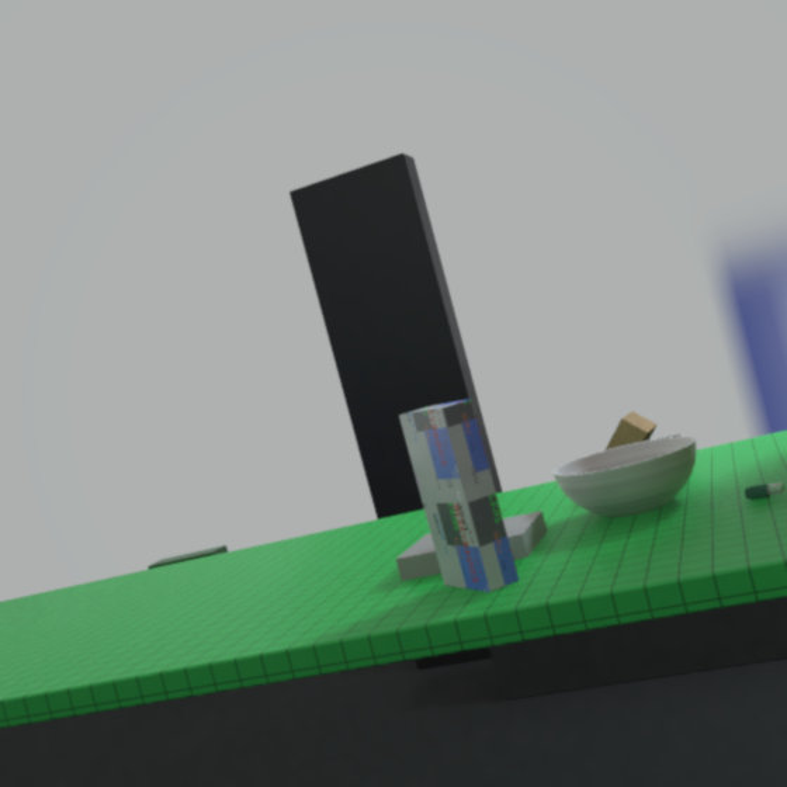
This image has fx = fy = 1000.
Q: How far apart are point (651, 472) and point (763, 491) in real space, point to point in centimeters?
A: 11
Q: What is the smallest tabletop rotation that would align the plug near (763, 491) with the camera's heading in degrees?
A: 58
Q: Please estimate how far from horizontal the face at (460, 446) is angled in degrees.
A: 89
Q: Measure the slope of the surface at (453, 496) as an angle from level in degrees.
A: 90
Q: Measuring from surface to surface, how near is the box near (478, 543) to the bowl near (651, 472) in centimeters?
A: 15
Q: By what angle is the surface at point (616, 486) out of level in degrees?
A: 68
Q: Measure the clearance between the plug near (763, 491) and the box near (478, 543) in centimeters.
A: 27
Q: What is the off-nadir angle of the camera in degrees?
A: 89
